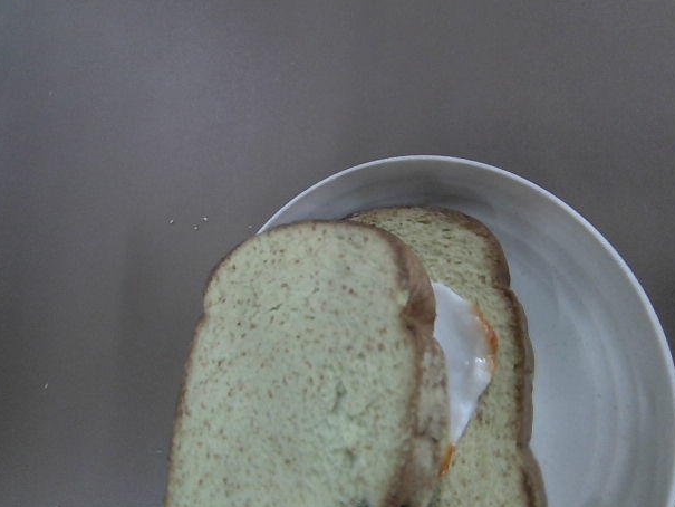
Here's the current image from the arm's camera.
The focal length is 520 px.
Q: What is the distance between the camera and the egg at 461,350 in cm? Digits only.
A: 17.1
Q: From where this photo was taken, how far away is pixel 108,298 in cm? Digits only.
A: 34.6
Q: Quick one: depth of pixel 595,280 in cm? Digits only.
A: 19.0
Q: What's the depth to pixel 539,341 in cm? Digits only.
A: 20.6
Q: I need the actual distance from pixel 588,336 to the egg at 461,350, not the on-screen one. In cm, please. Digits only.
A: 5.9
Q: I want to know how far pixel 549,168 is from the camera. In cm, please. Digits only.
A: 21.9
